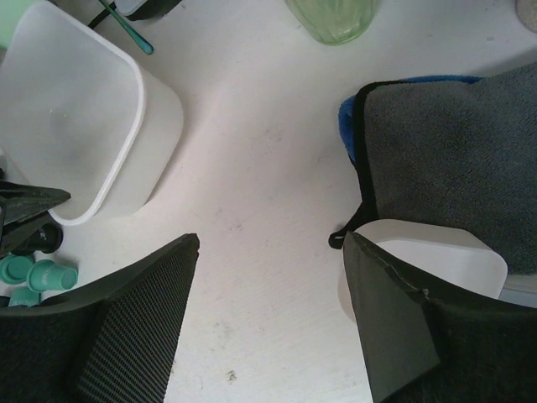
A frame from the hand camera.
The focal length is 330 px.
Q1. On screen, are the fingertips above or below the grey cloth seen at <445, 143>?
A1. below

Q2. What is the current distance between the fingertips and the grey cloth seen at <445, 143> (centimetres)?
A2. 13.5

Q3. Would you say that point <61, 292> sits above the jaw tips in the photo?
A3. no

